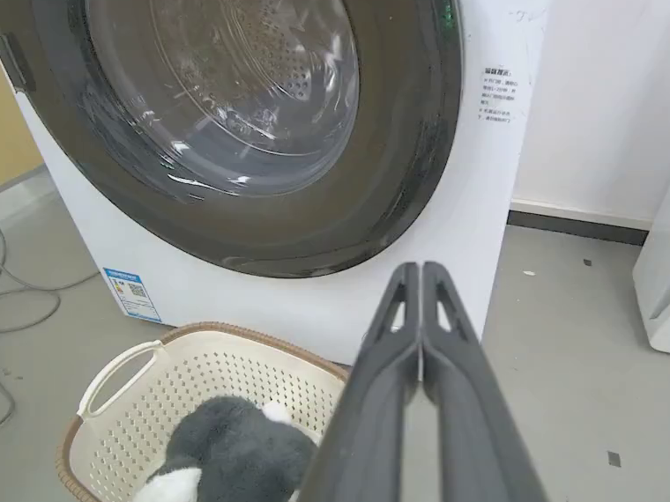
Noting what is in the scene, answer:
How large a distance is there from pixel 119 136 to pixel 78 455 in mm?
352

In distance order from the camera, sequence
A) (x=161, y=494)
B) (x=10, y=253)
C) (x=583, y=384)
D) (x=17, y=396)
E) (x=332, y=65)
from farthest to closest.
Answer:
(x=10, y=253), (x=17, y=396), (x=583, y=384), (x=161, y=494), (x=332, y=65)

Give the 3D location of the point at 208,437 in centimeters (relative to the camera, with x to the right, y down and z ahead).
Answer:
(-14.2, 21.3, 52.5)

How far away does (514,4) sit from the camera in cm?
31.5

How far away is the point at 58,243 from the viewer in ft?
3.533

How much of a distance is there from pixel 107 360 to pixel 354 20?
27.22 inches

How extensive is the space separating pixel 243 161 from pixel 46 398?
1.652ft

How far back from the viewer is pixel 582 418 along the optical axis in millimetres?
596

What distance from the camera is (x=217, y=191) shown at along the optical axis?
1.776 feet

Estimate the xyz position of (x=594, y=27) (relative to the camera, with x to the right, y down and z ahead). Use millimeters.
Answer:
(453, -396, 690)

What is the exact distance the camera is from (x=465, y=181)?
0.419 m

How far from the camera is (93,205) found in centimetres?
65.6

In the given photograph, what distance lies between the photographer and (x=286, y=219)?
1.631ft

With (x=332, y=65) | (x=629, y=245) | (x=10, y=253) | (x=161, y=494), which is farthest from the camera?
(x=10, y=253)

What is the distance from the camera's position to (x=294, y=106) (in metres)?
0.496

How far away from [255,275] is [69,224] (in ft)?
2.575

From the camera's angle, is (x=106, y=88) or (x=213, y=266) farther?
(x=213, y=266)

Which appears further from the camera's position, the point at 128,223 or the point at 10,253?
the point at 10,253

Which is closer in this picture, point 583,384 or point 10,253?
point 583,384

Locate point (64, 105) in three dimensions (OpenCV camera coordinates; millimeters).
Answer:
(-290, -159, 518)

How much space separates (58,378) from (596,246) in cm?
106.6

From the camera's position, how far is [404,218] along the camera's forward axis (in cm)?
42.3

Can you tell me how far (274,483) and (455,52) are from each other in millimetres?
441
